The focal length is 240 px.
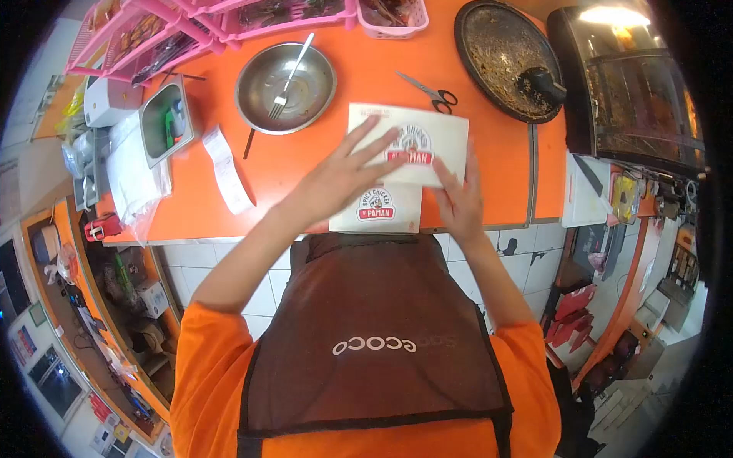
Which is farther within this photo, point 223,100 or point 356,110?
point 223,100

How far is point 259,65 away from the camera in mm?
366

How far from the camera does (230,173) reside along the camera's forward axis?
458 mm

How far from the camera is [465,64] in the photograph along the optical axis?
0.410m

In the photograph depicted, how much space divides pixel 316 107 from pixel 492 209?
0.490 m

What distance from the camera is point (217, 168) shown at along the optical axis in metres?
0.455

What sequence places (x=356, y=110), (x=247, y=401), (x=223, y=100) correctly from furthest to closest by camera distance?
(x=223, y=100) > (x=356, y=110) > (x=247, y=401)

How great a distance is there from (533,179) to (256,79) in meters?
0.747

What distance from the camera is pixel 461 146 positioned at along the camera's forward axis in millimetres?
323

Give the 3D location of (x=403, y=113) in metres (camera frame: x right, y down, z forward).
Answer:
(0.054, -0.164, 0.305)

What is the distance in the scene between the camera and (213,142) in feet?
1.444

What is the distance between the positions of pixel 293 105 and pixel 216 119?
198mm

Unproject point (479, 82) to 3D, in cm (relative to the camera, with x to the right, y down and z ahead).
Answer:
(26.0, -32.8, 41.2)

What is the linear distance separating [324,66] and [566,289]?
2.968 m

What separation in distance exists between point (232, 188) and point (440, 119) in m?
0.443

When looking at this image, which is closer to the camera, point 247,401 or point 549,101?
point 247,401

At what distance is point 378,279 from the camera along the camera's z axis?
307 mm

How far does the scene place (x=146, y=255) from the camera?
4.217ft

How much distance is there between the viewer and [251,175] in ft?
1.571

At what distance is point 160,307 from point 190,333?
183.2 centimetres

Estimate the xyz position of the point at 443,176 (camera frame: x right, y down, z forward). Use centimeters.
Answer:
(11.5, -7.8, 33.4)

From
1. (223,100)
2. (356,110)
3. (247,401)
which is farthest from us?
(223,100)
